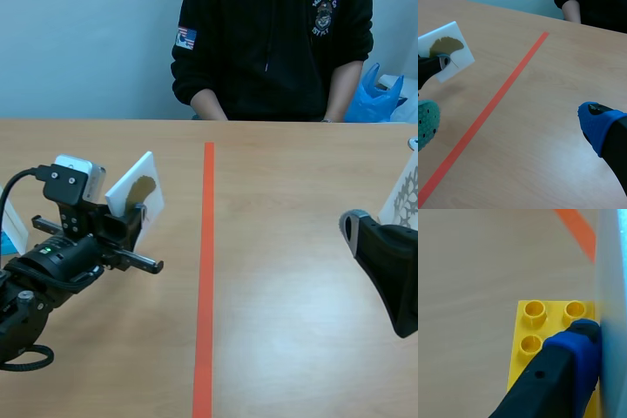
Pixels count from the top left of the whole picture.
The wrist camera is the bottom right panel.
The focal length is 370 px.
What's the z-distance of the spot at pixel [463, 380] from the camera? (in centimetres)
22.7 centimetres
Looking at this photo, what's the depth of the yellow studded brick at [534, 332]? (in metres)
0.166 metres
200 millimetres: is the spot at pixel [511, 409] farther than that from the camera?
No
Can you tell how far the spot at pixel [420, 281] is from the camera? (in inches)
11.4 inches
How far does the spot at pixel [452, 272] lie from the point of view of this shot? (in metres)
0.293 metres
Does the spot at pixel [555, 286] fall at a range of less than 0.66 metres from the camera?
Yes
